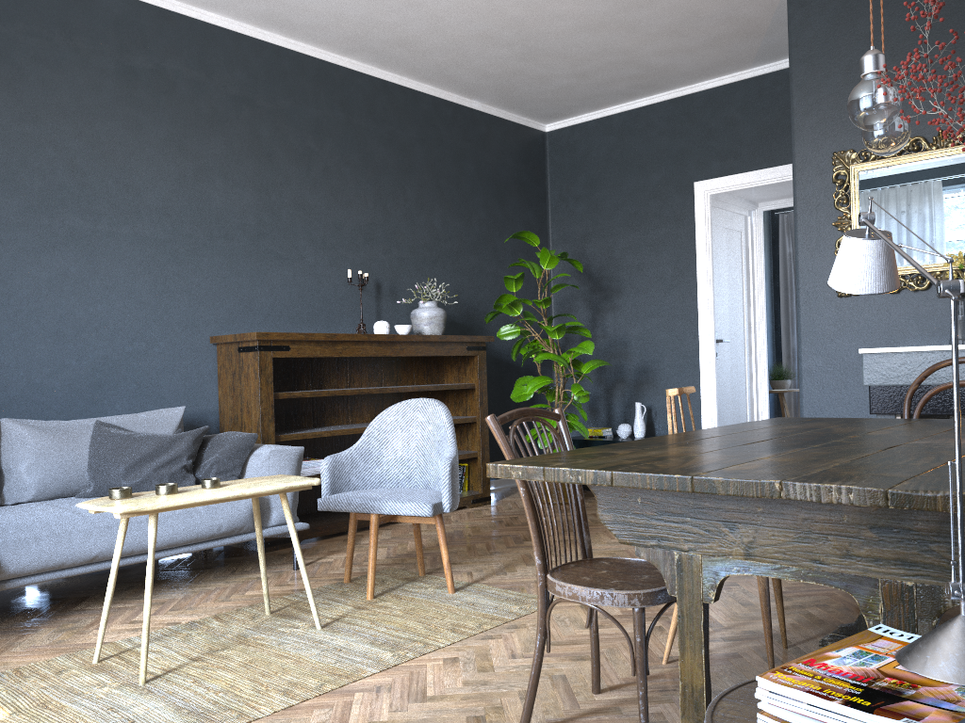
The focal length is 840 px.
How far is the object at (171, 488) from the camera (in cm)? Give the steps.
Opposite edges: (108, 494), (220, 482)
Real size ~ 37.8 cm
Size in pixels = sqrt((220 - 108)**2 + (494 - 482)**2) = 113 px
Depth = focal length * real size / size in pixels = 840 * 37.8 / 113 = 281.0 cm
